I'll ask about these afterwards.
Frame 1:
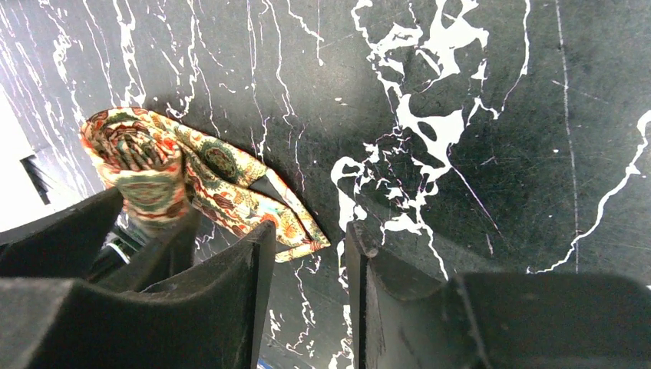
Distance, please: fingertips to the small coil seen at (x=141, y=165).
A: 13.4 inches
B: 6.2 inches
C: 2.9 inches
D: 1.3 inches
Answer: B
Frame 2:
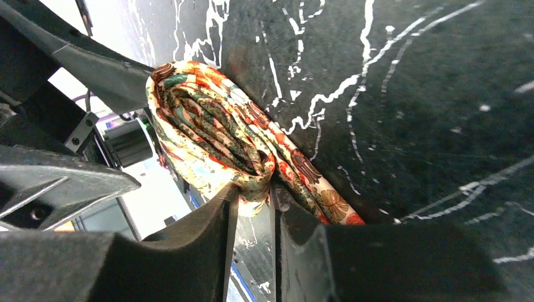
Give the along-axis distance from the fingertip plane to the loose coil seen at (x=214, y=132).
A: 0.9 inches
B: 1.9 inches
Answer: A
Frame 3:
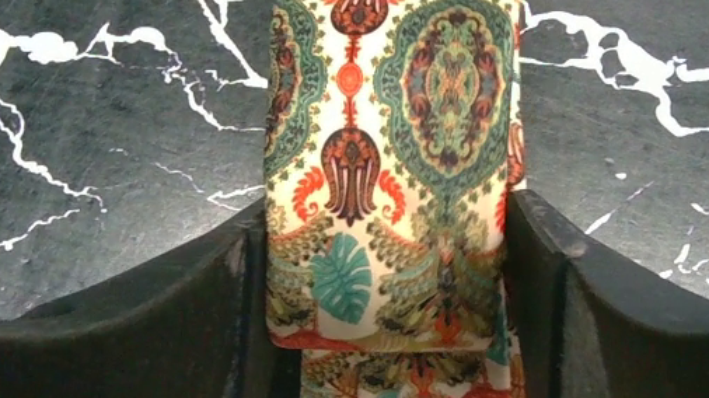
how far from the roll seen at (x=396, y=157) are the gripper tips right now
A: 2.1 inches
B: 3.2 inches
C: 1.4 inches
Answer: C
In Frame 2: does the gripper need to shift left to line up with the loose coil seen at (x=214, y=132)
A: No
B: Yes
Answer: B
